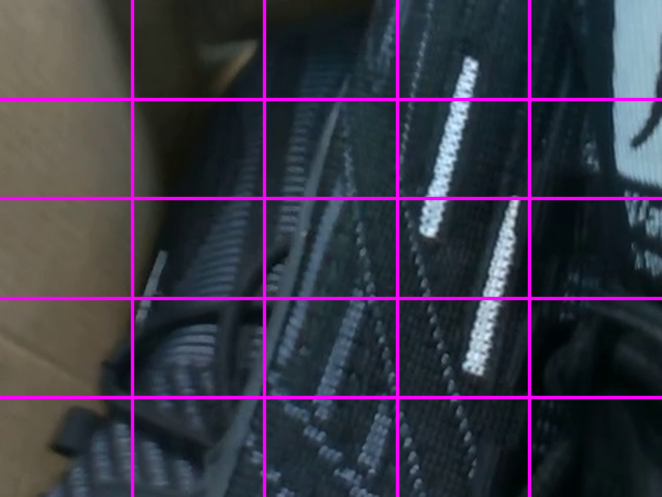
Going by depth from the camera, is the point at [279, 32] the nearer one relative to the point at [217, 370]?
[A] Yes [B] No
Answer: [B] No
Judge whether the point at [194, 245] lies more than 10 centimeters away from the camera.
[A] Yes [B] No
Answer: [A] Yes
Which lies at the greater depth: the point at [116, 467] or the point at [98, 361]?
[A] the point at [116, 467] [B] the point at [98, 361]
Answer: [B] the point at [98, 361]
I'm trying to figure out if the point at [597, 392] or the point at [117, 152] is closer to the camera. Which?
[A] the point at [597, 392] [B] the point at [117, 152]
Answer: [A] the point at [597, 392]
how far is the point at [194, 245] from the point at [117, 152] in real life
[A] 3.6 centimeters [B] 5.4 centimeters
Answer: [B] 5.4 centimeters
